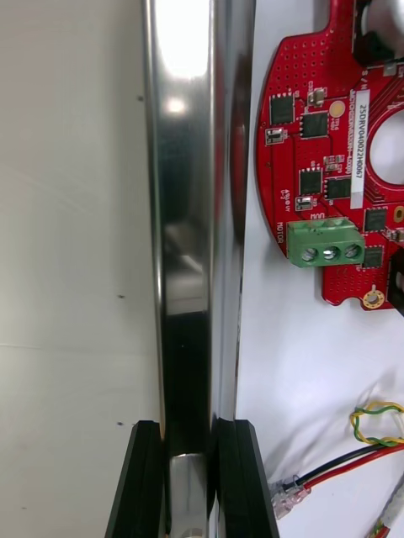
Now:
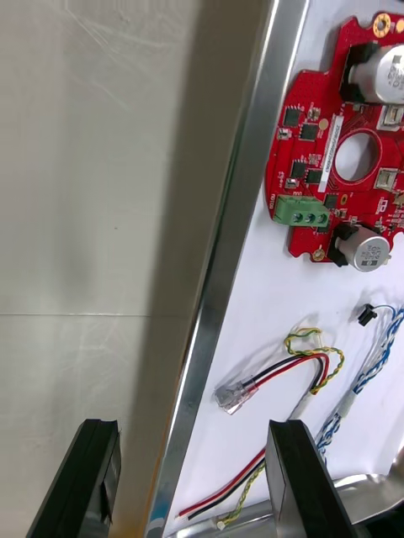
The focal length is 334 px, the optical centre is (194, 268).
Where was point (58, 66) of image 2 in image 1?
out of view
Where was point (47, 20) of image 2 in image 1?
out of view
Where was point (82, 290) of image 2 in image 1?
out of view
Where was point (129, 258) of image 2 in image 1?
out of view
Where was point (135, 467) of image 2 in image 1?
out of view
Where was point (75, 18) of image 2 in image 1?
out of view
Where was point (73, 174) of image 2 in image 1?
out of view
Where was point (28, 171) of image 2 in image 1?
out of view
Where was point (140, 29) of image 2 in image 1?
out of view
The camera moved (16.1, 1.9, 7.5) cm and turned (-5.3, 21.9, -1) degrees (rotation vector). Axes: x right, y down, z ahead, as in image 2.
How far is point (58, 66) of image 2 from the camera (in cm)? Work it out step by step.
In image 1: out of view, so can't triangulate
Depth by eye ≈ 8.9 cm
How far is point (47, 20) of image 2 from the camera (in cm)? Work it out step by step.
In image 1: out of view, so can't triangulate
Depth by eye ≈ 8.4 cm
